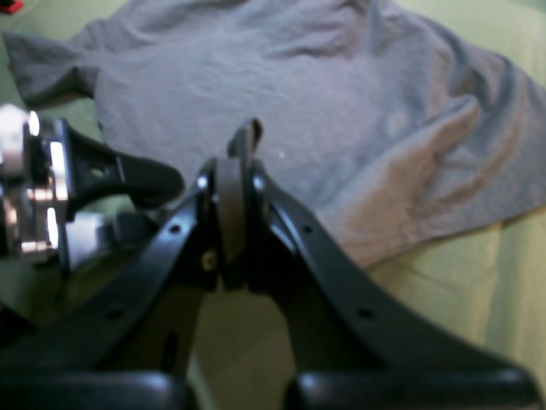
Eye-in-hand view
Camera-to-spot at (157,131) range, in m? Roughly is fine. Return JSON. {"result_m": 0.35}
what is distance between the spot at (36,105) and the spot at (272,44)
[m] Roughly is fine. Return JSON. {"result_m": 0.32}
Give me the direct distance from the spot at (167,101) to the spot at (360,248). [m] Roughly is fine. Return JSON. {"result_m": 0.28}
